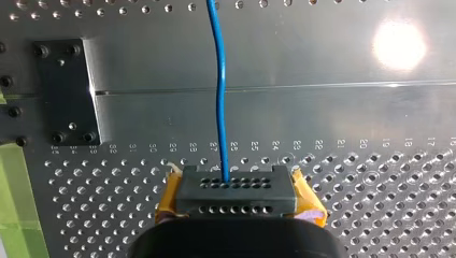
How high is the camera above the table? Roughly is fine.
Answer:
292 mm
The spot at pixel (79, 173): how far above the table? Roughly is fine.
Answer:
0 mm
